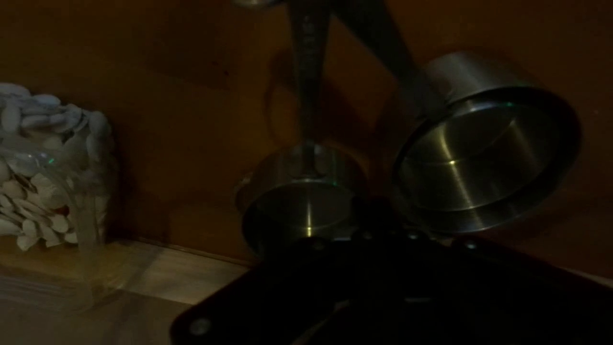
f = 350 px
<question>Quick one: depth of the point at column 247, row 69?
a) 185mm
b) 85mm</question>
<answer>a)</answer>
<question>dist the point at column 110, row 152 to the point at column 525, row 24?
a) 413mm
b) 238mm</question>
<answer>b)</answer>
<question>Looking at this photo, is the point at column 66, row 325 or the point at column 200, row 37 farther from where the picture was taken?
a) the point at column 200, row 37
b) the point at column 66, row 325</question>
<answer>b)</answer>
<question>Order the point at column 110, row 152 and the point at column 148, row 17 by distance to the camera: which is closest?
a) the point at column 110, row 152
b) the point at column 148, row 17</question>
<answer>b)</answer>
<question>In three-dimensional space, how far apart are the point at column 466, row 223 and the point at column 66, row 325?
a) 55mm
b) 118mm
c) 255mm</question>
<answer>c)</answer>
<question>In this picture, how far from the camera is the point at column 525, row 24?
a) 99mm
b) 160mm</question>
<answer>b)</answer>
